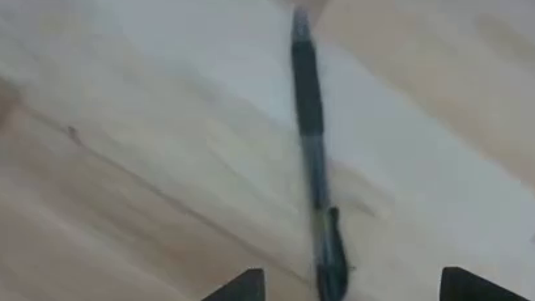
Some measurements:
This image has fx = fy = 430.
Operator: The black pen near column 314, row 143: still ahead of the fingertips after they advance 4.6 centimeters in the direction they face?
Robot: Yep.
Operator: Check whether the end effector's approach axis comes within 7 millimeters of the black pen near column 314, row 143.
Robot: Nope.
